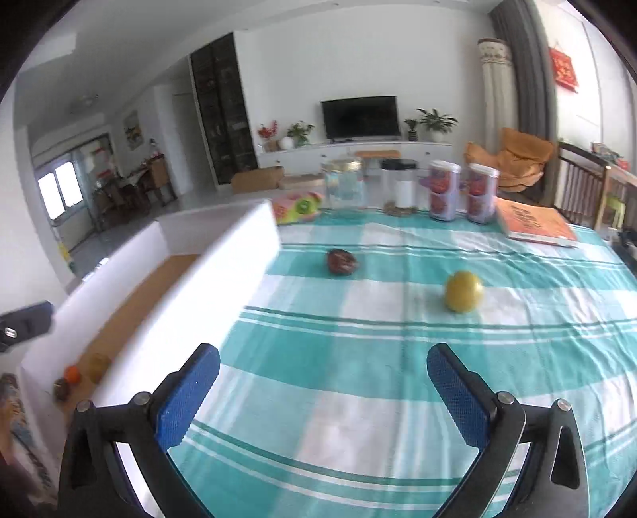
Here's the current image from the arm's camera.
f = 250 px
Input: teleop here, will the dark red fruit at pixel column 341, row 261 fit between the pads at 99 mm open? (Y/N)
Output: Y
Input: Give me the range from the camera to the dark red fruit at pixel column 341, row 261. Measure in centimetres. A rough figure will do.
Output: Somewhere near 33 cm.
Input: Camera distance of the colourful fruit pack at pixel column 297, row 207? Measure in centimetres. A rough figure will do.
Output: Approximately 51 cm.
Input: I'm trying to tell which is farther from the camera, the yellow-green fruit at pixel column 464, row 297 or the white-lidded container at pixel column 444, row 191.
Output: The more distant is the white-lidded container.
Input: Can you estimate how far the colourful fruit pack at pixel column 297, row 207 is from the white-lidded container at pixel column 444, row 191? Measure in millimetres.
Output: That's roughly 302 mm.
